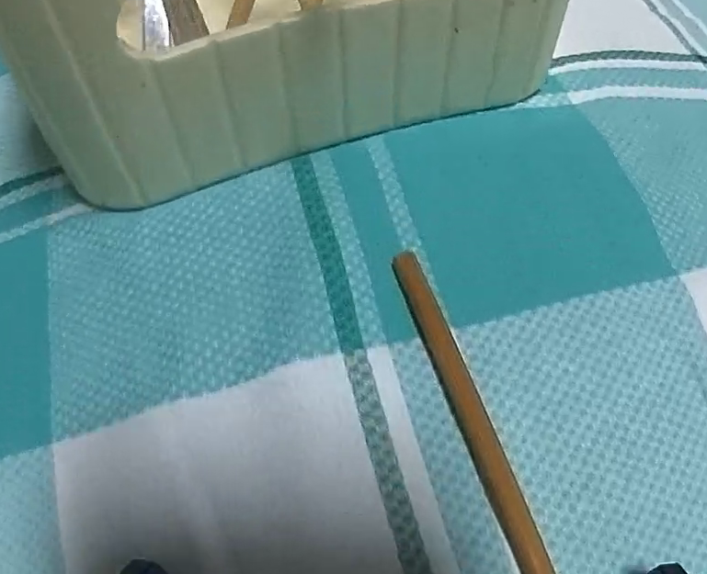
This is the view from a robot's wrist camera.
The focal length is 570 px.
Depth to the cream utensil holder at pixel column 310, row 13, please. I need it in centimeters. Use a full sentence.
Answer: Seen from the camera, the cream utensil holder at pixel column 310, row 13 lies at a depth of 12.3 cm.
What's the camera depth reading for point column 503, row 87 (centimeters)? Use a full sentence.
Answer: The distance between the lens and point column 503, row 87 is 16.5 cm.
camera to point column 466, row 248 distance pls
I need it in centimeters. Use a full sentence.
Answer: From where the picture was taken, point column 466, row 248 is about 14.3 cm away.
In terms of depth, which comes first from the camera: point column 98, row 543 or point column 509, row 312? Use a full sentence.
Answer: Between point column 98, row 543 and point column 509, row 312, the one closer to the camera is point column 98, row 543.
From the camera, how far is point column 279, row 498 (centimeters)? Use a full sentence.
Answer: Along the camera's viewing axis, point column 279, row 498 is 11.2 cm out.
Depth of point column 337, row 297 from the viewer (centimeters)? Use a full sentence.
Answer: Point column 337, row 297 is at a depth of 13.6 cm.
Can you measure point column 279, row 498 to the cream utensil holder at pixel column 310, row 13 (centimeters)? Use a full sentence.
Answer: Measured in 3D, the distance from point column 279, row 498 to the cream utensil holder at pixel column 310, row 13 is 11.0 cm.
